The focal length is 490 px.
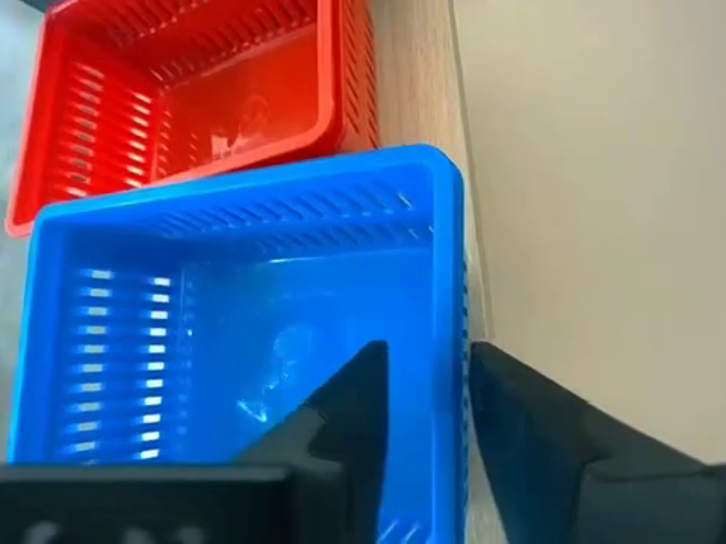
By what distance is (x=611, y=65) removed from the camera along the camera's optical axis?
322 mm

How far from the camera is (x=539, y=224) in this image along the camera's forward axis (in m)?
0.32

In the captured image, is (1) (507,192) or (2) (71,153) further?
(1) (507,192)

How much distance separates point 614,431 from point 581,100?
318 millimetres

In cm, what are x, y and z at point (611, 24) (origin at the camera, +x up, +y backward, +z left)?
(17.1, -32.9, -17.2)

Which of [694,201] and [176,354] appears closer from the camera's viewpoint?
[176,354]

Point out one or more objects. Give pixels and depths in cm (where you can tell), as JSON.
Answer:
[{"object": "blue basket", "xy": [232, 316]}, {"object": "red basket", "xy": [185, 76], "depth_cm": 26.1}]

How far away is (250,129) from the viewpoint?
23.7 centimetres

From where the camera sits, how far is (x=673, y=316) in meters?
0.28

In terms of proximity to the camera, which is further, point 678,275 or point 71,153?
point 678,275

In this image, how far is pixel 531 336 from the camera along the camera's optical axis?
31.8 centimetres

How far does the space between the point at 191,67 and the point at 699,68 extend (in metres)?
0.30

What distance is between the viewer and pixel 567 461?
0.196 feet

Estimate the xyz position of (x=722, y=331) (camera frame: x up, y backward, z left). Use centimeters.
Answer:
(-3.5, -27.1, -20.7)

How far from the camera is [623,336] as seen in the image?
0.29 meters

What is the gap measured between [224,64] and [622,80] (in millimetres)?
252

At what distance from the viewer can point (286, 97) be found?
0.756ft

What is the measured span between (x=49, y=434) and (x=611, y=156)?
0.33m
